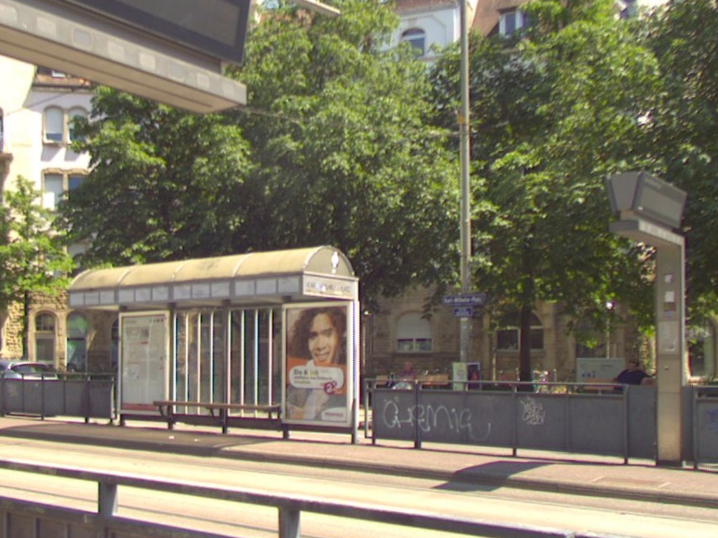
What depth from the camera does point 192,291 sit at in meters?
13.6

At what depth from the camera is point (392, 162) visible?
23605mm

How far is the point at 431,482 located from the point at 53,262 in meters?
37.6

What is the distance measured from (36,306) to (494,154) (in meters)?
26.7

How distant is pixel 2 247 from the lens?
3968cm

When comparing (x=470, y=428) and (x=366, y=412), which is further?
(x=366, y=412)

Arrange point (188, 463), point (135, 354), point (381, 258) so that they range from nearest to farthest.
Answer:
point (188, 463) → point (135, 354) → point (381, 258)

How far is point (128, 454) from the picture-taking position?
42.3 ft

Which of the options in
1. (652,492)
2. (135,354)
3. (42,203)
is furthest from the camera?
(42,203)

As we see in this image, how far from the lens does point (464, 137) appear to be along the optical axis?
22.4 metres

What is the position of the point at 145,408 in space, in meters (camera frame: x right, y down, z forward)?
(-3.87, 2.48, 15.78)

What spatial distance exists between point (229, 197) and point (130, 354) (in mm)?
10851

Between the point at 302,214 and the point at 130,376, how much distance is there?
29.5ft

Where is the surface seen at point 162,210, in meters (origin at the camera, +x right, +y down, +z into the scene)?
(-6.87, -2.02, 30.78)

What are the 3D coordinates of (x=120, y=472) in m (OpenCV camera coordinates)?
(-3.04, 2.53, 10.98)

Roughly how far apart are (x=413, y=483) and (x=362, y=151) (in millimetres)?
13498

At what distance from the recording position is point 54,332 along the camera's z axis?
43.7m

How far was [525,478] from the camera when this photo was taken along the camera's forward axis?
10.1 meters

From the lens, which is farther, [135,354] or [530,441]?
[135,354]

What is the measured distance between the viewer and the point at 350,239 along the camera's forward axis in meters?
26.3

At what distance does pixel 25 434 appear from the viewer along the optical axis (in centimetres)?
1483

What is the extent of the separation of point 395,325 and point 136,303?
101 ft

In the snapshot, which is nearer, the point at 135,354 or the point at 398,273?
the point at 135,354
